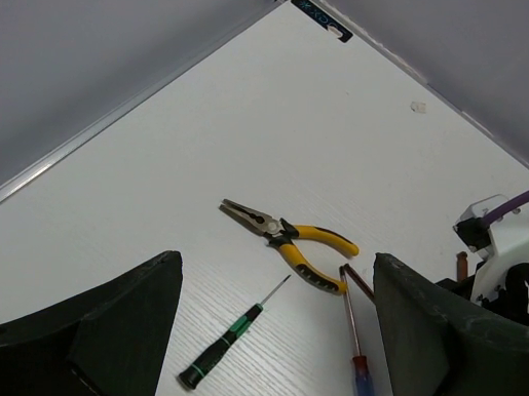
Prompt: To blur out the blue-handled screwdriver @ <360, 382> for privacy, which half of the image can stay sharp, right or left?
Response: left

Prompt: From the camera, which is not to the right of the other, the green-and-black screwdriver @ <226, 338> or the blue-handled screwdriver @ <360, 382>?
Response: the green-and-black screwdriver

